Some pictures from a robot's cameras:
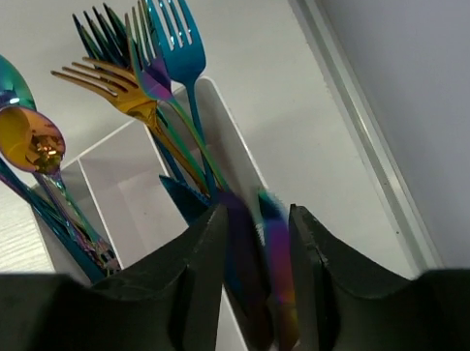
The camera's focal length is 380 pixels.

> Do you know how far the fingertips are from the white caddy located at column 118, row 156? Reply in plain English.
Approximately 15.7 cm.
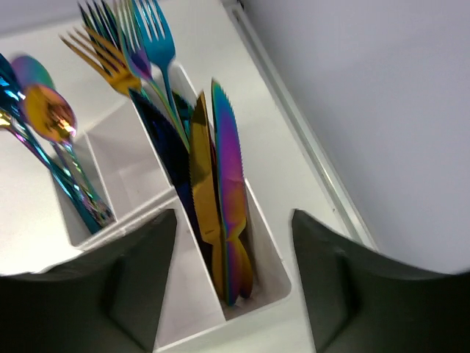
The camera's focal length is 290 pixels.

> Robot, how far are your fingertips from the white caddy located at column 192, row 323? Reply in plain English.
18.8 cm, roughly.
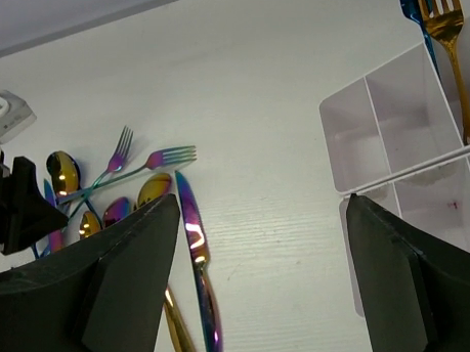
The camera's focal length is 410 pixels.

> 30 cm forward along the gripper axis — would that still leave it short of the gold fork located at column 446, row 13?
No
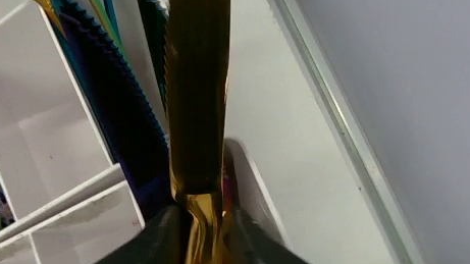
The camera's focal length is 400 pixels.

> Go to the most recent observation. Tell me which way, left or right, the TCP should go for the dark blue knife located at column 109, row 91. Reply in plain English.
Left, I think.
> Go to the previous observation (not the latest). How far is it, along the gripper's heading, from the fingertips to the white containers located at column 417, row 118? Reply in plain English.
About 20.1 cm, forward only.
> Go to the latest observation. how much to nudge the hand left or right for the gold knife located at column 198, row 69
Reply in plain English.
Just about 0.1 cm left.
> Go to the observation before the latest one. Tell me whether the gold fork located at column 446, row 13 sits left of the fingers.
No
